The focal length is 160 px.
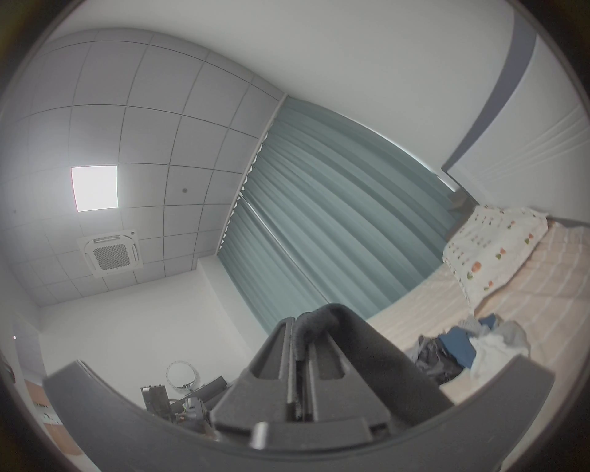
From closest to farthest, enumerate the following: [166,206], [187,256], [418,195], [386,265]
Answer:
[418,195] → [386,265] → [166,206] → [187,256]

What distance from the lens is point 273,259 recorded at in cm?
228.5

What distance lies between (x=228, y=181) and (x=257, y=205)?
611mm

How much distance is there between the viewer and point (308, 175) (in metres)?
1.76

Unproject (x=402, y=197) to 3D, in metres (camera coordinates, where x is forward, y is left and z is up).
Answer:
(1.225, -0.953, 0.347)

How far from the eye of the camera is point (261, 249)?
241.0cm

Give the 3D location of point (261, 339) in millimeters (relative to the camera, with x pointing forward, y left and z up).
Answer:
(2541, 589, -1846)

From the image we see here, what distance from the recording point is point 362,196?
1442 mm

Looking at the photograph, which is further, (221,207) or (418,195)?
(221,207)

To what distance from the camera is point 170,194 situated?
175.3cm

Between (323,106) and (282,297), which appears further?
(282,297)

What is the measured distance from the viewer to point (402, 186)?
120.8 centimetres

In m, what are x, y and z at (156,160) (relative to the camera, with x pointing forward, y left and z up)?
(1.338, 1.561, 0.861)

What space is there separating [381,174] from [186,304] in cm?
368.0

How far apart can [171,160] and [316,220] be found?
187.1 cm

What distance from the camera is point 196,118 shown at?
4.345 ft

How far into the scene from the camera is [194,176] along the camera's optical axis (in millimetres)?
1836

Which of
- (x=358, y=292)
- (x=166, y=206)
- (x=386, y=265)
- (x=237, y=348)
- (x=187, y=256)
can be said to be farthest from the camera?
(x=187, y=256)

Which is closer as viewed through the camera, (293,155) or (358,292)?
(358,292)

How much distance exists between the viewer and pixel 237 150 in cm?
199.8

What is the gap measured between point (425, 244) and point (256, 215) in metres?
2.14

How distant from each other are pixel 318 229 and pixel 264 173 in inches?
45.39

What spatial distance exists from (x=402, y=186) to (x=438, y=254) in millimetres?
681
